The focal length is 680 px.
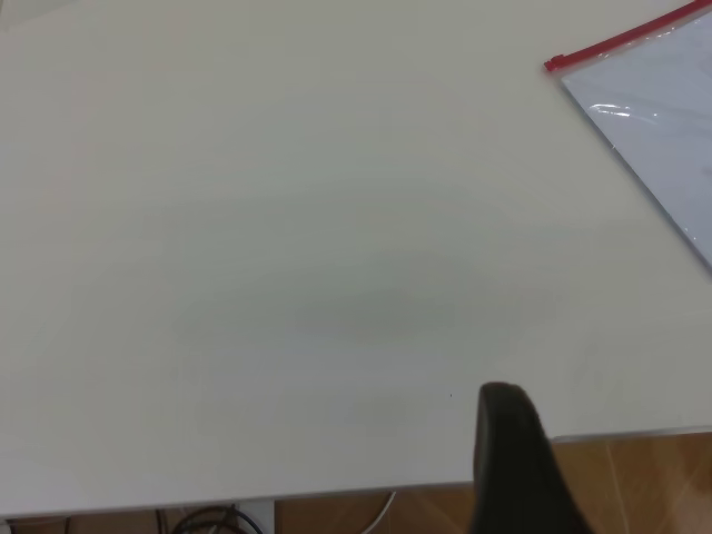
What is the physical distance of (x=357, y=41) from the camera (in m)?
0.61

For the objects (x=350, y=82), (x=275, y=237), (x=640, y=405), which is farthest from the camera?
(x=350, y=82)

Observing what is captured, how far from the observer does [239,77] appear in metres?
0.59

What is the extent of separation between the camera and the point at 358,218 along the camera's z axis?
0.53 m

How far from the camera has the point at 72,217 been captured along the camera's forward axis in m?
0.53

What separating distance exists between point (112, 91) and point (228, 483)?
35.1 centimetres

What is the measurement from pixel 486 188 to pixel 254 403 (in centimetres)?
24.3

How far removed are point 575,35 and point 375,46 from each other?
6.93 inches

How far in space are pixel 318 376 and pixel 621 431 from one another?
20.4cm

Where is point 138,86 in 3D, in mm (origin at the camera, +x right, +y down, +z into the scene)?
(-193, -163, 590)

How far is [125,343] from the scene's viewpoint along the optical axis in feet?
1.59

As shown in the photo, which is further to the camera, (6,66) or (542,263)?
(6,66)

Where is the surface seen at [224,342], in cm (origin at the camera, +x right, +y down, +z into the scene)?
(-9.9, 4.8, 48.4)

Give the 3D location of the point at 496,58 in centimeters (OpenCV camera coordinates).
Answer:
(11.6, -18.9, 59.6)

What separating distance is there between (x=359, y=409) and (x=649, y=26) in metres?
0.42

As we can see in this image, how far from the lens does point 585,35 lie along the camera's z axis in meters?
0.60

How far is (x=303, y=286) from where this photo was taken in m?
0.50

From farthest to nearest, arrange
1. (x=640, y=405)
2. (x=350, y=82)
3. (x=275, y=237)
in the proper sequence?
(x=350, y=82) > (x=275, y=237) > (x=640, y=405)

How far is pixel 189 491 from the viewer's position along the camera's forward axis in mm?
438

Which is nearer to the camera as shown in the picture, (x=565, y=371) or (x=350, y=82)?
(x=565, y=371)

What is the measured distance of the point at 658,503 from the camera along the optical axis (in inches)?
52.83

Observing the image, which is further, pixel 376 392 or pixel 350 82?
pixel 350 82

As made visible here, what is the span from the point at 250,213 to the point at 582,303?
258mm
